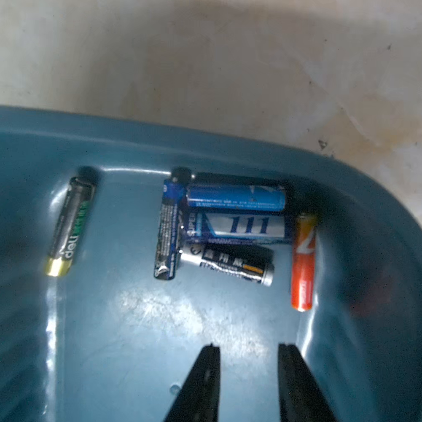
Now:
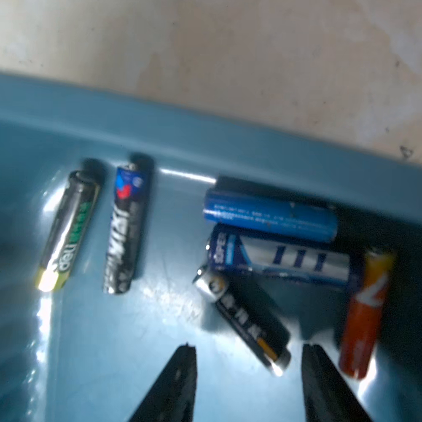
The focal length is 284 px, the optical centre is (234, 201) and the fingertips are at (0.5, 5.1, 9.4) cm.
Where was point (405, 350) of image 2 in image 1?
[333, 283]
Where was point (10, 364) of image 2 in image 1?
[24, 345]
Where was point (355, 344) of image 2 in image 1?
[300, 285]
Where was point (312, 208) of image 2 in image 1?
[266, 190]
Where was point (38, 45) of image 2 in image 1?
[34, 80]
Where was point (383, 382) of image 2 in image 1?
[322, 310]
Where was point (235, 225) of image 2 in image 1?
[211, 207]
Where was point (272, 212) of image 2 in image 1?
[238, 195]
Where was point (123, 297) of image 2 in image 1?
[119, 275]
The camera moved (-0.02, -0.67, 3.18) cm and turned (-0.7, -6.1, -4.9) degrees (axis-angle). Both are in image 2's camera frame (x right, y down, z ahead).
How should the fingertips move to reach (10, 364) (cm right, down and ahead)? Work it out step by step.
In image 1: (24, 345)
Lens distortion: small
Without the rotation = (24, 345) rotated by (0.7, 6.1, 4.9) degrees = (58, 315)
Disparity in y = 315 − 364 = -49 px
Pixels from centre = 315 − 201 = 114 px
Depth = (focal length × move down − pixels from centre × move ahead) / disparity = (284 × (-0.67) − 114 × 3.18) / (-49) = (-190.28 − 362.52) / (-49) = -552.8 / (-49) = 11.3 cm
Right of the camera ≈ -9.0 cm
Down from the camera ≈ 6.1 cm
Offset = (right, down, depth) − fingertips = (-9.0, 6.1, 11.3) − (0.5, 5.1, 9.4) = (-9.5, 1.0, 1.9) cm
Between the fingers? no
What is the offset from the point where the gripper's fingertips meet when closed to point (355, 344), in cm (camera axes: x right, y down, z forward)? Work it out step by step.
In image 1: (300, 285)
Lens distortion: small
Without the rotation = (300, 285) rotated by (0.7, 6.1, 4.9) degrees = (325, 290)
Disparity in y = 290 − 344 = -54 px
Pixels from centre = 290 − 201 = 89 px
Depth = (focal length × move down − pixels from centre × move ahead) / disparity = (284 × (-0.67) − 89 × 3.18) / (-54) = (-190.28 − 283.02) / (-54) = -473.3 / (-54) = 8.8 cm
Right of the camera ≈ 3.7 cm
Down from the camera ≈ 4.1 cm
Offset = (right, down, depth) − fingertips = (3.7, 4.1, 8.8) − (0.5, 5.1, 9.4) = (3.2, -1.0, -0.6) cm
Between the fingers? maybe
